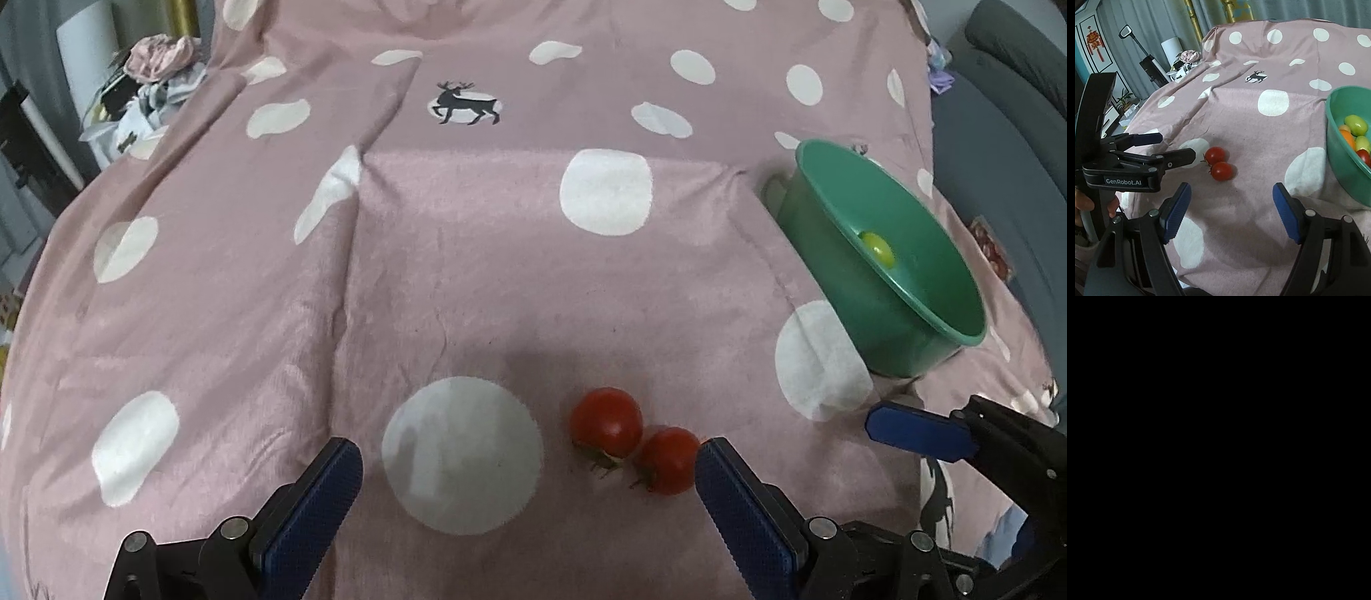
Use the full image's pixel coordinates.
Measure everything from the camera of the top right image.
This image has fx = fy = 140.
The distance from the camera to point <1267, 233> comes out to 11.5 cm.
The tomatoes @ <1220, 164> appear at a camera distance of 19.2 cm.
In terms of distance to the camera, between point <1271, 83> and the green bowl @ <1345, 164> the larger belongs to point <1271, 83>.
In camera coordinates, point <1195, 138> has a depth of 28.2 cm.
Relative to point <1333, 107>, point <1192, 111> is further back by 15.7 cm.
Seen from the camera, point <1343, 140> lies at a depth of 9.6 cm.
The depth of point <1315, 66> is 34.2 cm.
